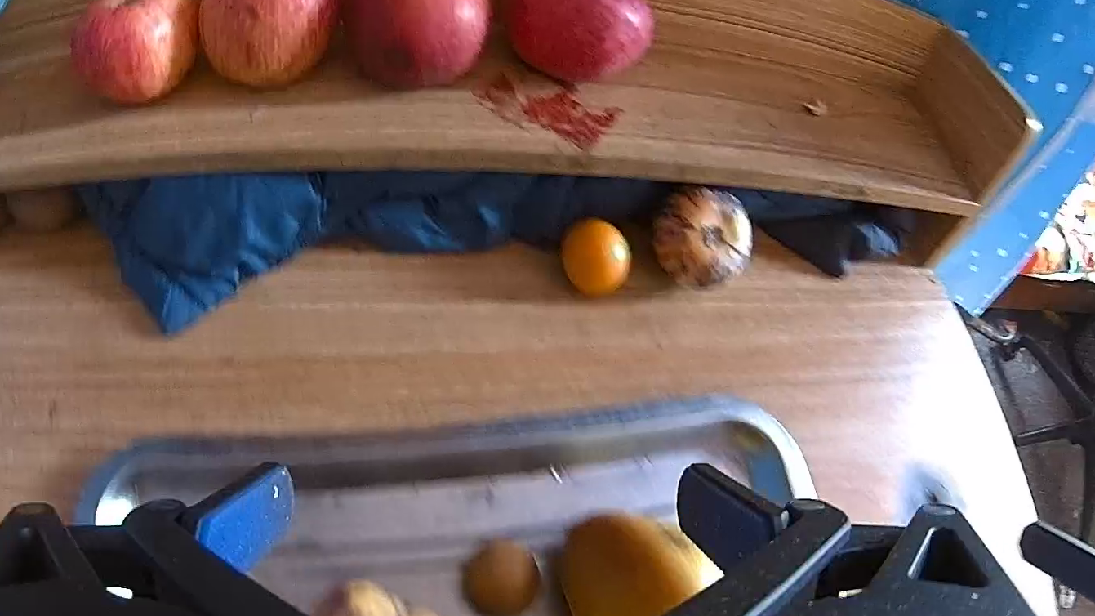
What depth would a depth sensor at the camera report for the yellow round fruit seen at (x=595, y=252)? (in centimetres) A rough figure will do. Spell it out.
Twenty-eight centimetres
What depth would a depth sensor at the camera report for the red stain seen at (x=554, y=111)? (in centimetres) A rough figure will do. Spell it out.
Twenty-six centimetres
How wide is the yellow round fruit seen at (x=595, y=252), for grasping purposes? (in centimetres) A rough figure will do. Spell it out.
Three centimetres
